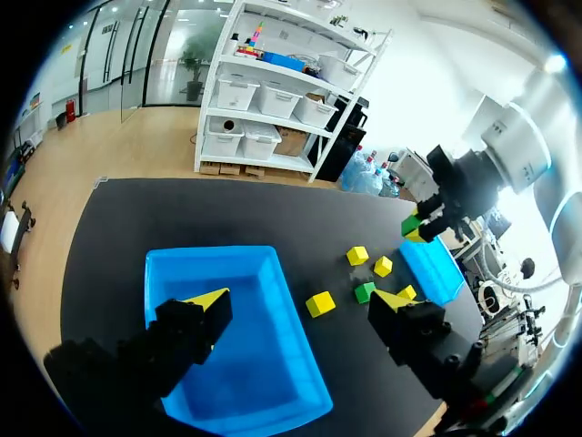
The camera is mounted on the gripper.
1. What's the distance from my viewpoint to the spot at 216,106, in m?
Roughly 1.085 meters.
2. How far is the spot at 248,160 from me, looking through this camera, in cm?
Roughly 150.2 centimeters.
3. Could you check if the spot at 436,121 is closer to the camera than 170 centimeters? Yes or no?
No.
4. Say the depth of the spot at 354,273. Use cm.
Roughly 37.4 centimeters.
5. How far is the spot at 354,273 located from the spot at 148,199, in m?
Roughly 0.440 meters.
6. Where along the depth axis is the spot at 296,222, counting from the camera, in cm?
Roughly 40.6 centimeters.
